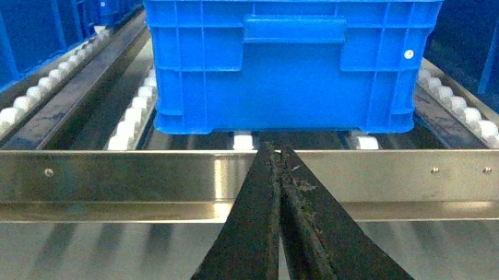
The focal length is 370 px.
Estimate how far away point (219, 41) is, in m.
0.390
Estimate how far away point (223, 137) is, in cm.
45.1
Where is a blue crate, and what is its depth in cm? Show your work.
Pixel: (254, 55)
Edges: (154, 46), (425, 43)
Apparent size = √((425 - 154)² + (46 - 43)²) = 271 px
Physical size ≈ 29.5 cm
Depth = focal length × physical size / apparent size = 370 × 29.5 / 271 = 40.3 cm
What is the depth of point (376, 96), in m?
0.428
